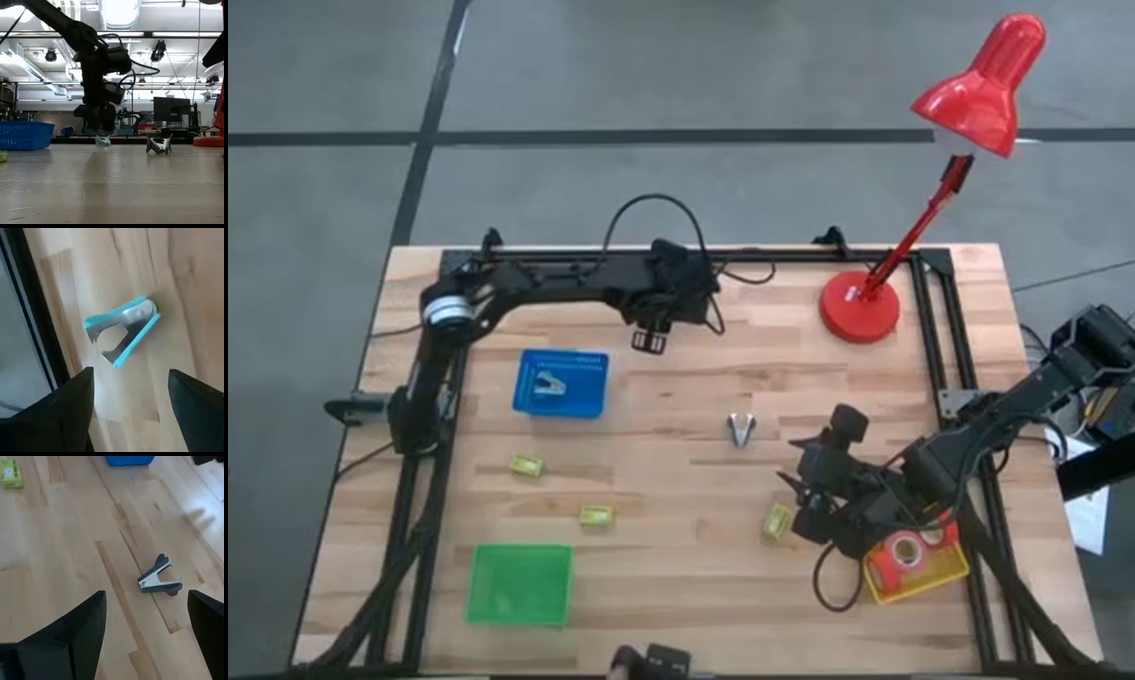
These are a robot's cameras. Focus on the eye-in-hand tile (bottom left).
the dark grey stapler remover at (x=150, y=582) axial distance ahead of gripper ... 0.142m.
